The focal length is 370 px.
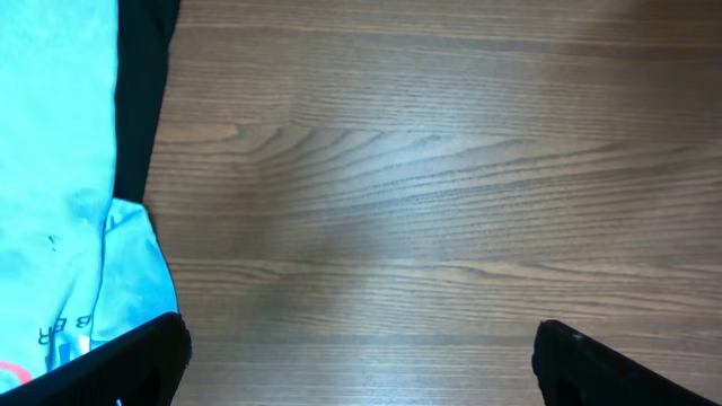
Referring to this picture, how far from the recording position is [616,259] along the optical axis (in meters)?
0.362

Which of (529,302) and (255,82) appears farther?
(529,302)

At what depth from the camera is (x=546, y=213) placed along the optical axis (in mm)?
355

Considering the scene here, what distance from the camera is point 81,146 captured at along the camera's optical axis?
0.990 feet

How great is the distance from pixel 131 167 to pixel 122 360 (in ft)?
0.970

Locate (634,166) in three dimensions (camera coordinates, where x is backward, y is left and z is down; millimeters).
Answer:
(-359, -269, -37)

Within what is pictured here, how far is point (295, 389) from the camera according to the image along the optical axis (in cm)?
34.5

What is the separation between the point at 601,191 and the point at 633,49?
14.2 cm

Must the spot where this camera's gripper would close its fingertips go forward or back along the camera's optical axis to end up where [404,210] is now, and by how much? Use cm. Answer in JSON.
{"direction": "forward", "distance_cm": 25.0}

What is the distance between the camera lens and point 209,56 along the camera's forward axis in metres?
0.328

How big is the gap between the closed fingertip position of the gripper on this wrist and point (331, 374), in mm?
284

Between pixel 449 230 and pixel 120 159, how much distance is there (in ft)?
0.978

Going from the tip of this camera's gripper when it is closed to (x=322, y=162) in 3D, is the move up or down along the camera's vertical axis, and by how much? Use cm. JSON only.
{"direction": "up", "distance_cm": 7.2}

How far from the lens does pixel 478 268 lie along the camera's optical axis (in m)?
0.352

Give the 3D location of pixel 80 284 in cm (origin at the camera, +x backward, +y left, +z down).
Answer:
(-29.9, 23.2, 6.7)

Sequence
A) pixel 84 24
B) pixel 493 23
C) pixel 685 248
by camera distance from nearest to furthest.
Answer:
pixel 84 24
pixel 493 23
pixel 685 248

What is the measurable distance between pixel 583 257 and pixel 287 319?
0.966ft

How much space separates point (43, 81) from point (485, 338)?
451 millimetres

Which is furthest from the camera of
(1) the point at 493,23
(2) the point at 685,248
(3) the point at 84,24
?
(2) the point at 685,248

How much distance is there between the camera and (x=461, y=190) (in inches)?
13.70

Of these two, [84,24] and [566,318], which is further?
[566,318]

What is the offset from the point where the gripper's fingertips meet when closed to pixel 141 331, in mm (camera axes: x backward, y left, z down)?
(17, 47, -6)

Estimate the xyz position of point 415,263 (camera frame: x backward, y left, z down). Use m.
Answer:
(-0.348, -0.051, 0.056)

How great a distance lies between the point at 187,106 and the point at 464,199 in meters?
0.268

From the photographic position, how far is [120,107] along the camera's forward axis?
0.996ft

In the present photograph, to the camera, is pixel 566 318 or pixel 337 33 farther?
pixel 566 318

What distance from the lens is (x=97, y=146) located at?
303mm
